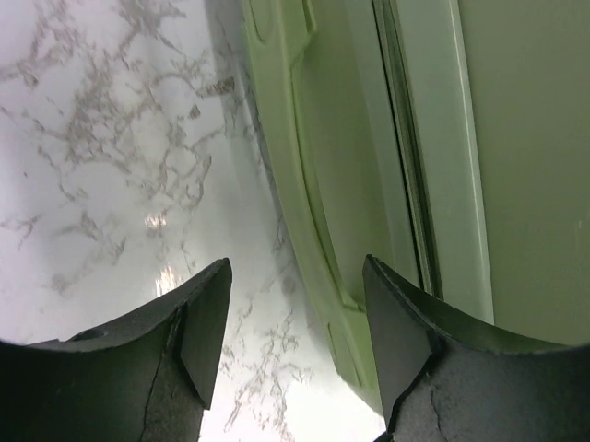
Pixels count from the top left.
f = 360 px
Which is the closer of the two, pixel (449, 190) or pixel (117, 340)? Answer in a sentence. Out of pixel (449, 190) and pixel (117, 340), closest to the camera is pixel (117, 340).
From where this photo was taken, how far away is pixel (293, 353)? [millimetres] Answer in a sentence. The image puts pixel (293, 353) at a depth of 256 mm.
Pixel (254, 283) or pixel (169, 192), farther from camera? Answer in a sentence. Measured from the camera, the farther of pixel (254, 283) and pixel (169, 192) is pixel (254, 283).
